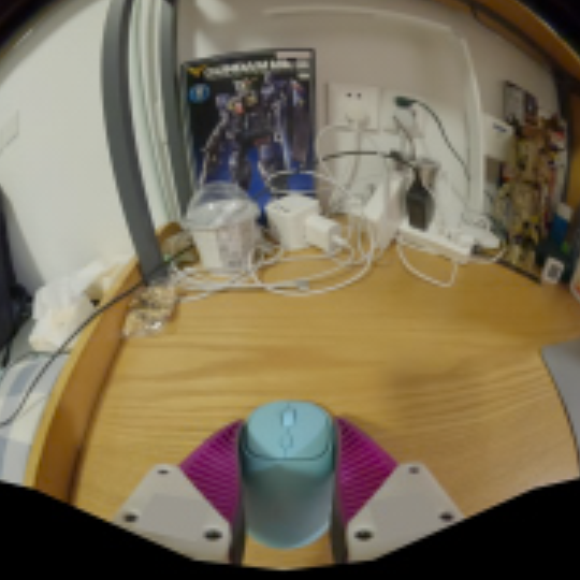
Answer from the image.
Operator: What depth would a depth sensor at the camera report for the spot at pixel (391, 356) (inches)?
Robot: 10.9 in.
Operator: What depth would a depth sensor at the camera report for the spot at pixel (59, 420) (inches)?
Robot: 7.0 in.
Operator: What depth would a depth sensor at the camera report for the spot at pixel (385, 423) (inches)?
Robot: 8.5 in.
Operator: What depth would a depth sensor at the camera report for the spot at pixel (69, 262) (inches)?
Robot: 24.4 in.
